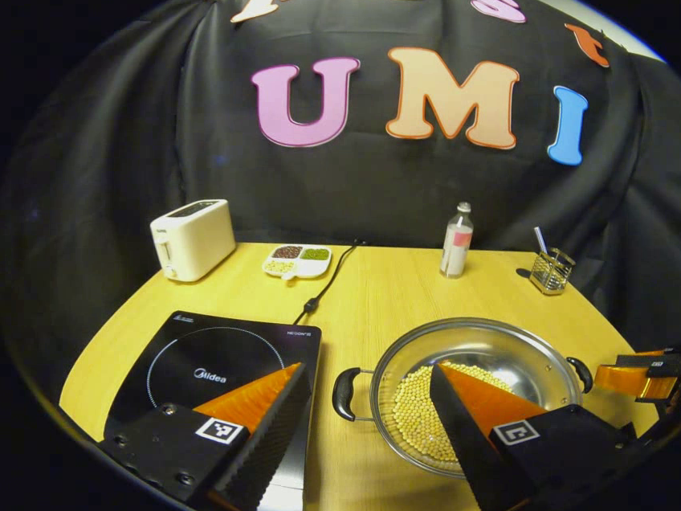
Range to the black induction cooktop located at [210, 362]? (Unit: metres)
about 0.266 m
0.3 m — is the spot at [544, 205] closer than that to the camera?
nope
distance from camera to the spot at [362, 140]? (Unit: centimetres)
about 58.2 cm
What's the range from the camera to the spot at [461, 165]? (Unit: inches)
about 22.0 in
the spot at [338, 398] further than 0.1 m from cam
yep
